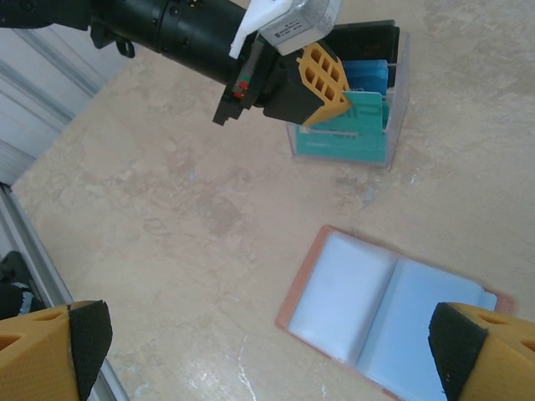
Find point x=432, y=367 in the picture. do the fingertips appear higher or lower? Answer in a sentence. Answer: The fingertips are higher in the picture.
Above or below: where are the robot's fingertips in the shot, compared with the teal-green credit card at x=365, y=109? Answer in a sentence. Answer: The robot's fingertips appear below the teal-green credit card at x=365, y=109 in the shot.
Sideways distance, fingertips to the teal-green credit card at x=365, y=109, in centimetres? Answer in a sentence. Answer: I need to move sideways to line up with the teal-green credit card at x=365, y=109, and the move is 8.6 cm right.
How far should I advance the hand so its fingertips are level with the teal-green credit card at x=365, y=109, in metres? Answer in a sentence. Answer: The gripper's remaining advance to be level with the teal-green credit card at x=365, y=109 is 0.229 m.
